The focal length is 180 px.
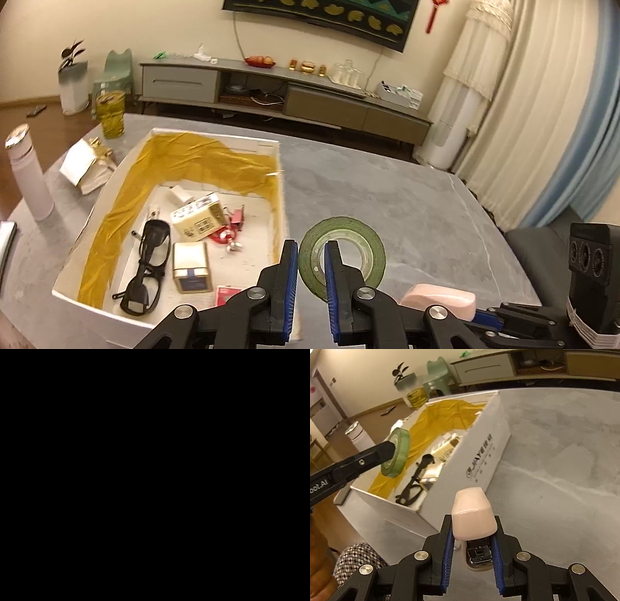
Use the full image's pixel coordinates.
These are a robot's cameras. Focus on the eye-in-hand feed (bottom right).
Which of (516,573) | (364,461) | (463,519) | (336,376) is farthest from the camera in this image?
(336,376)

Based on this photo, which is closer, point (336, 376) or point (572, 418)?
point (572, 418)

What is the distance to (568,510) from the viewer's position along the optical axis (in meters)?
0.255

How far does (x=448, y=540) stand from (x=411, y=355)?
2729 millimetres

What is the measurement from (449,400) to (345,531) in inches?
55.67

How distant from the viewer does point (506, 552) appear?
8.3cm

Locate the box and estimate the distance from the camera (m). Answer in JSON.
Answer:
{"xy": [484, 458], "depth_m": 0.322}

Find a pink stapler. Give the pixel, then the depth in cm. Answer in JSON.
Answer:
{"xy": [474, 517], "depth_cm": 9.7}

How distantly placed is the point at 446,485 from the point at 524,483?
0.156m

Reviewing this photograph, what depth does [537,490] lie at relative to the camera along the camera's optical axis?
1.002 ft

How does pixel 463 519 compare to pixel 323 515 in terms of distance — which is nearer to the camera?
pixel 463 519

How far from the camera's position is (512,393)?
0.607 metres

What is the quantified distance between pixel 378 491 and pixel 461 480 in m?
0.235

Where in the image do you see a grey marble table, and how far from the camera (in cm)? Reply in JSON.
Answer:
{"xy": [606, 470], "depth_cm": 26.8}

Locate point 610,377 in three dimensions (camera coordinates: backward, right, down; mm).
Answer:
(-948, 1140, -768)

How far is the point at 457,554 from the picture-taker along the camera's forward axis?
0.921ft

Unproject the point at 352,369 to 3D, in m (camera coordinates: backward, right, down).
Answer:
(-2.819, -2.368, -2.194)

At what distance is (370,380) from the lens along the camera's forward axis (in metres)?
2.889

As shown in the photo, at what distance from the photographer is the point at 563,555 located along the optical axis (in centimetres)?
21.4

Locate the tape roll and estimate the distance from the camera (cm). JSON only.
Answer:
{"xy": [396, 452], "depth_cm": 16.2}

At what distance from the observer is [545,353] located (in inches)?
53.80
